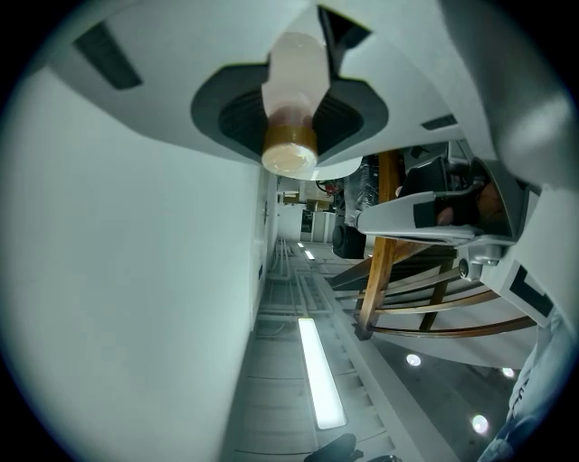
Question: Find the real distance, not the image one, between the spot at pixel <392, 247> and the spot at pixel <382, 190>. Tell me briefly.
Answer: They're about 19.4 inches apart.

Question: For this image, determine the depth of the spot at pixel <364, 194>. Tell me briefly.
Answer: I'd say 55.1 inches.

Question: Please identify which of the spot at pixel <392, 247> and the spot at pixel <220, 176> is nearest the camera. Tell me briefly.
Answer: The spot at pixel <220, 176> is closer to the camera.

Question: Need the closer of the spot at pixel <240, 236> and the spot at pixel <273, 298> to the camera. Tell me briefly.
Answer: The spot at pixel <240, 236>, it seems.

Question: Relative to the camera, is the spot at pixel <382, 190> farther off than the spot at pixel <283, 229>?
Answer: nope

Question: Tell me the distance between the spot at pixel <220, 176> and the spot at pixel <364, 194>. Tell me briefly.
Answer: Straight line: 57.9 inches.

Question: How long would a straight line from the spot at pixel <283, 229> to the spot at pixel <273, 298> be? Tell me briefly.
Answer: About 101.2 inches, straight-line.

